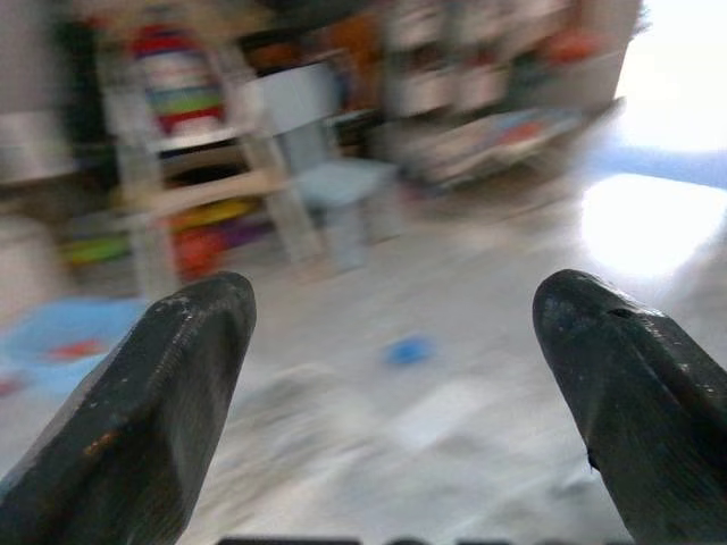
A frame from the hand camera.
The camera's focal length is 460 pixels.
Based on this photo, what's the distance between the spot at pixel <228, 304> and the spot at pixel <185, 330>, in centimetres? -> About 1.4 centimetres.
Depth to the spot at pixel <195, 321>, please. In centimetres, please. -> 7.3 centimetres from the camera.
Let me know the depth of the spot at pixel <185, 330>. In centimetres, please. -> I'd estimate 7.0 centimetres.
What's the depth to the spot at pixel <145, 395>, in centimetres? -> The camera is 5.9 centimetres from the spot at pixel <145, 395>.
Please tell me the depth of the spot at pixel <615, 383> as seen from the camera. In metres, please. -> The depth is 0.072 metres.
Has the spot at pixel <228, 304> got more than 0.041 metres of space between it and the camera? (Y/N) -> Y
